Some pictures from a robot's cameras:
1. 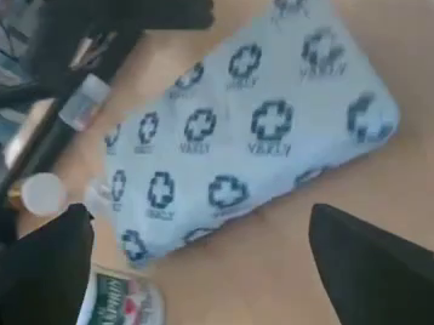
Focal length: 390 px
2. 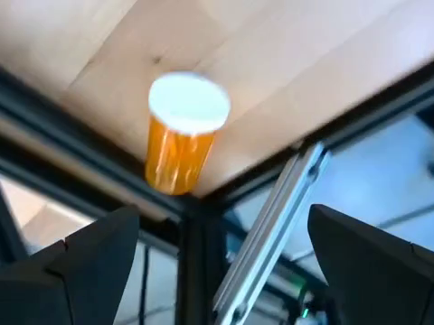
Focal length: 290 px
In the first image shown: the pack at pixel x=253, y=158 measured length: 18.2 cm
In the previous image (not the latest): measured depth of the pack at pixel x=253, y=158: 21.0 cm
